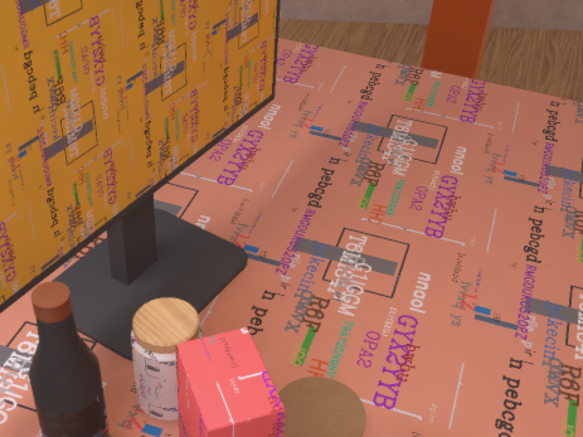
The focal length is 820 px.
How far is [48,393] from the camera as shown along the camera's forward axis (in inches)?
27.00

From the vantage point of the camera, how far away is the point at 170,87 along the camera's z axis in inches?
34.33

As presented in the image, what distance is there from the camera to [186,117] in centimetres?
92.3

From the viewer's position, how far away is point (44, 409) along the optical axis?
27.69 inches

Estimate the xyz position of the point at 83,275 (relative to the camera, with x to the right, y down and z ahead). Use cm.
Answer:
(-24.9, 6.8, 98.0)

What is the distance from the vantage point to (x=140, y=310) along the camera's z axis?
79.4cm

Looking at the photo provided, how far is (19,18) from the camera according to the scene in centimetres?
65.3

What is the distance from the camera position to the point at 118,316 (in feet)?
3.060

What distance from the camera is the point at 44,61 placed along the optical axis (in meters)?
0.695

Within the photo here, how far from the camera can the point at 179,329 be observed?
779 mm
